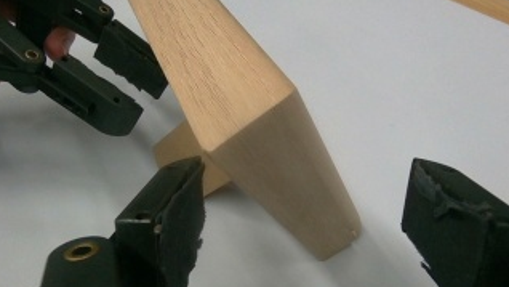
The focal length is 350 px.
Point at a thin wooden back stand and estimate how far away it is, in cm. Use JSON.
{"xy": [250, 130], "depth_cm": 9.1}
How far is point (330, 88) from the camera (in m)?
0.277
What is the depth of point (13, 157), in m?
0.237
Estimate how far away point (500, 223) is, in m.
0.067
